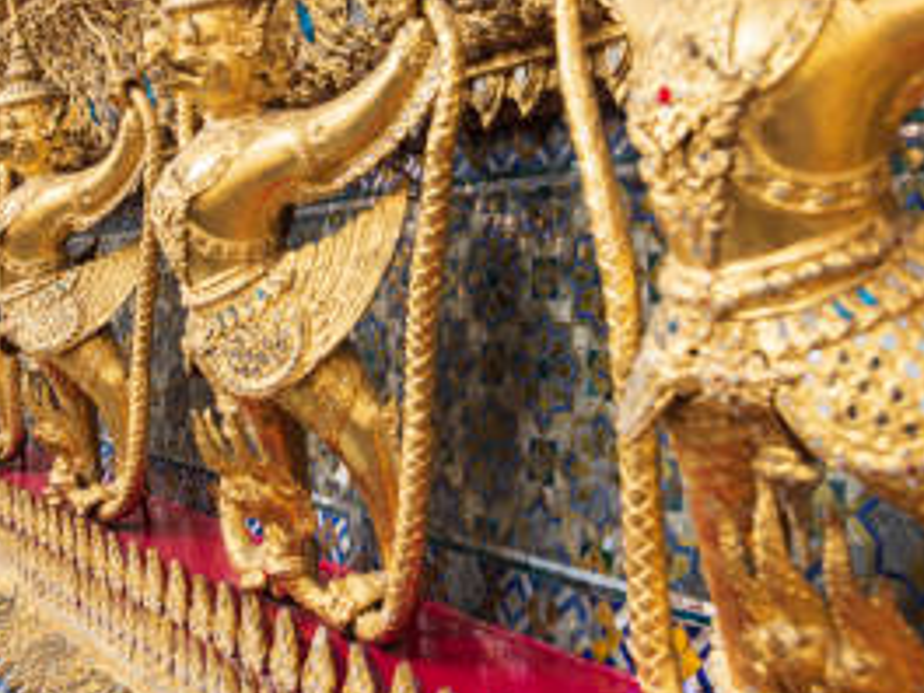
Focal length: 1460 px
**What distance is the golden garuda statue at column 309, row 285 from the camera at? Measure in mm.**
1845 mm

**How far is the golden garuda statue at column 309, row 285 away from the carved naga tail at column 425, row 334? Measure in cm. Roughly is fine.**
19 cm

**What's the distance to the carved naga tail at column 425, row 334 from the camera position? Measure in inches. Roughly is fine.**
68 in

